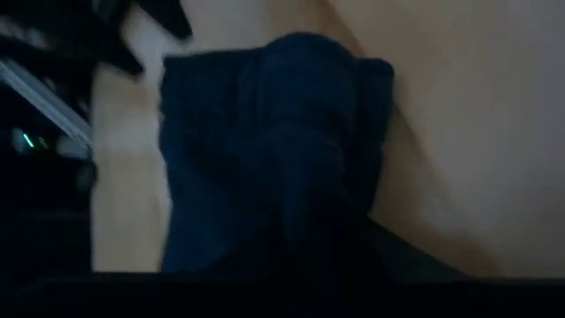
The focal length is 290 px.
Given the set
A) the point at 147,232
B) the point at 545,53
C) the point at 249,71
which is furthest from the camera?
the point at 147,232

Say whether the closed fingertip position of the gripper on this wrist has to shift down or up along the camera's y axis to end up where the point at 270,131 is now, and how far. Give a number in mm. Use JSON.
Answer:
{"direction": "up", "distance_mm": 30}

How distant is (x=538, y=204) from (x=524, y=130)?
0.019 meters

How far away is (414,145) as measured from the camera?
9.0 cm

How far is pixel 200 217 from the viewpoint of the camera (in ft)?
0.413

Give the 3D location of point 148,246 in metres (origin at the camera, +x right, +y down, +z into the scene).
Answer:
(-0.092, 0.059, 0.195)

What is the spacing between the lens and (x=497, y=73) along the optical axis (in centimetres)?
7.7

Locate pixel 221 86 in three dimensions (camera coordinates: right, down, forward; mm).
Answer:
(-29, -34, 131)

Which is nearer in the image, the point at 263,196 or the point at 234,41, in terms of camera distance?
the point at 263,196

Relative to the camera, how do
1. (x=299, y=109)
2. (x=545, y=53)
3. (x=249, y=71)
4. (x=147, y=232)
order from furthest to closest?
(x=147, y=232) > (x=249, y=71) > (x=299, y=109) > (x=545, y=53)

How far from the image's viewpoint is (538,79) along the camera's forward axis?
0.236 ft

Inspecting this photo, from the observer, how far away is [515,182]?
0.238ft

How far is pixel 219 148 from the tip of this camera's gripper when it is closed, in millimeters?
49

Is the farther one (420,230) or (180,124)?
(180,124)

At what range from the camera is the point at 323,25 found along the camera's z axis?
11.9 cm

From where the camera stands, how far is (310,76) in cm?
10.1

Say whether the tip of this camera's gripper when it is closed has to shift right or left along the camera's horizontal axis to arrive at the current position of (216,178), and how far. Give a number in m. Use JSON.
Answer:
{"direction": "left", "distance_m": 0.040}

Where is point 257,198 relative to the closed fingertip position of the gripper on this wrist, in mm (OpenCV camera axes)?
(-21, -3, 4)

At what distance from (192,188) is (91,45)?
81mm

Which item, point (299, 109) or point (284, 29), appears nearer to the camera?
point (299, 109)

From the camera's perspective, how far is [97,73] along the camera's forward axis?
0.324 m

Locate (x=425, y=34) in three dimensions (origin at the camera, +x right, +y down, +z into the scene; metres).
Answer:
(0.046, -0.040, 0.091)

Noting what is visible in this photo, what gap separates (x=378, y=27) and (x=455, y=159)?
5.4 cm

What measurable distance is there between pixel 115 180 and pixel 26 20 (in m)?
0.157

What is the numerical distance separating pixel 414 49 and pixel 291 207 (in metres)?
0.065

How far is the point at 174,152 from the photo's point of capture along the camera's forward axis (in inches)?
5.33

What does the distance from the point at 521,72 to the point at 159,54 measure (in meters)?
0.223
